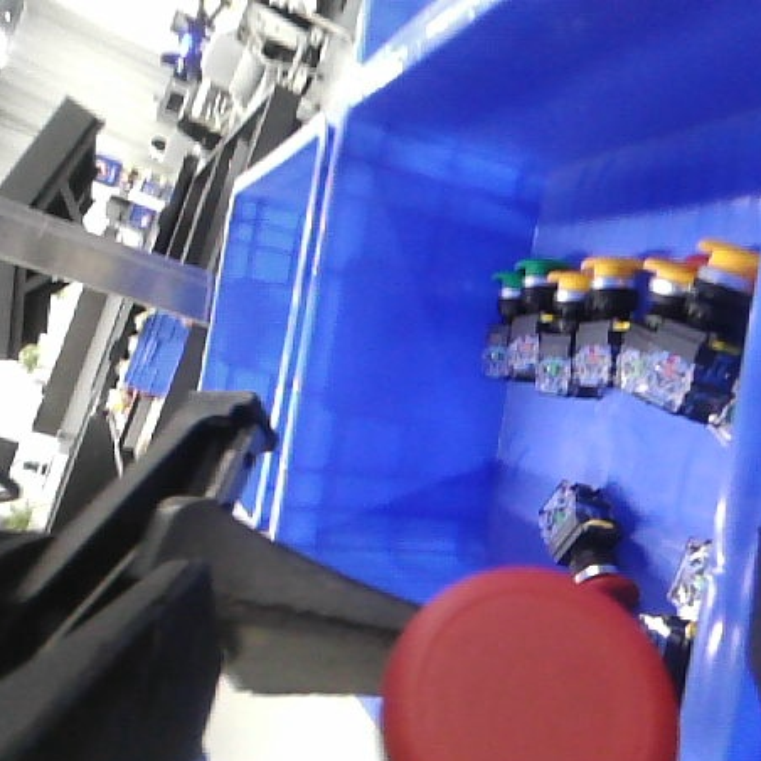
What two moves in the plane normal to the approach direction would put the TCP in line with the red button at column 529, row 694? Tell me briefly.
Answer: 0.005 metres right and 0.002 metres down in the gripper's frame.
